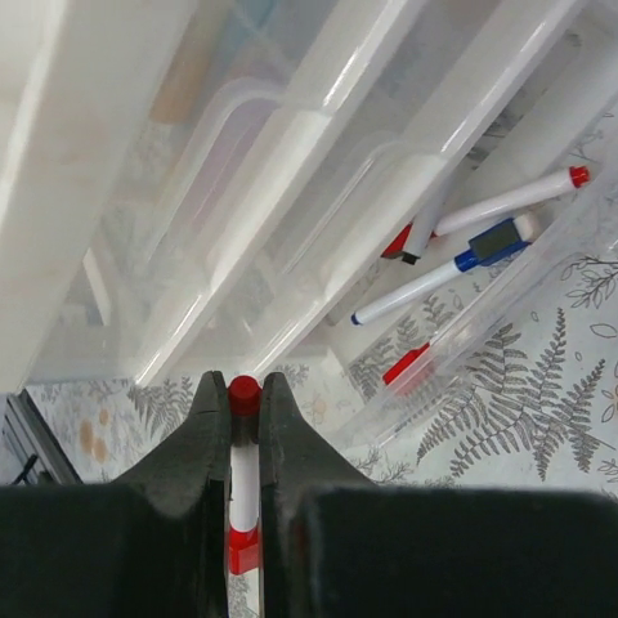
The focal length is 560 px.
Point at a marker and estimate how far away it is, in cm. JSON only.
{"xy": [515, 232], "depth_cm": 24.7}
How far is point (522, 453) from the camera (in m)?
0.261
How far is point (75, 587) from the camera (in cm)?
2.9
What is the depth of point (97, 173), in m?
0.155
